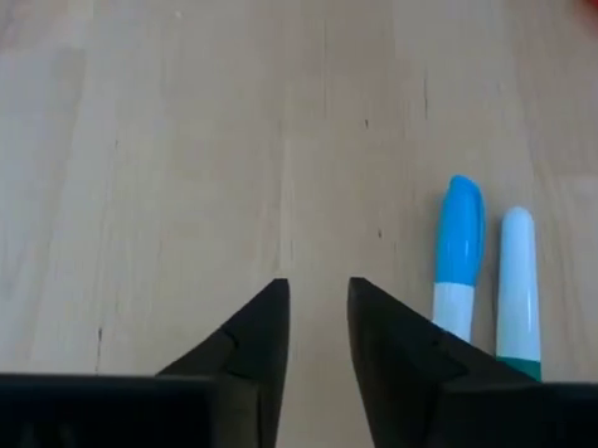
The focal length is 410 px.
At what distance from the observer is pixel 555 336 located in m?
0.14

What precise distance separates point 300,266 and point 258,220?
24mm

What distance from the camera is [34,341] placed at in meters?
0.15

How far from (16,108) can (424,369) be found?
8.31 inches

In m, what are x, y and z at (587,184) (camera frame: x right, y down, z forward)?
(0.105, -0.014, 0.154)

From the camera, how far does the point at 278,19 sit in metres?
0.19

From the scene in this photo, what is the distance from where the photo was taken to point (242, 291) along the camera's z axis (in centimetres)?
15.1

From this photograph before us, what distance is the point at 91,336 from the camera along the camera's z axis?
14.9 centimetres

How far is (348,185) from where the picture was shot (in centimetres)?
16.1

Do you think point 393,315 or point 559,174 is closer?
point 393,315

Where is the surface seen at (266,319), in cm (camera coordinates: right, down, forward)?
(-0.7, 1.9, 7.9)

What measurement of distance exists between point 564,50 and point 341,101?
0.09 m

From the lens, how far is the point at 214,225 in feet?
0.52

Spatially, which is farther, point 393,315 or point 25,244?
point 25,244

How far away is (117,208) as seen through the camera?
0.542ft

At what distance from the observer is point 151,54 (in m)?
0.19

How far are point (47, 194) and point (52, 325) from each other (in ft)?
0.19

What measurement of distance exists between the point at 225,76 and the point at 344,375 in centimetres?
13.5

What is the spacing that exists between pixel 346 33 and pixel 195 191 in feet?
0.32

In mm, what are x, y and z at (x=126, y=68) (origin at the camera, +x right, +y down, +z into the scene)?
(-82, -73, 189)

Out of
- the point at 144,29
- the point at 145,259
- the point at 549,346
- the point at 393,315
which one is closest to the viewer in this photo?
the point at 393,315

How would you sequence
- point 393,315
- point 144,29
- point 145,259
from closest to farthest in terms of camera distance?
point 393,315 → point 145,259 → point 144,29

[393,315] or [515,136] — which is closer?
[393,315]
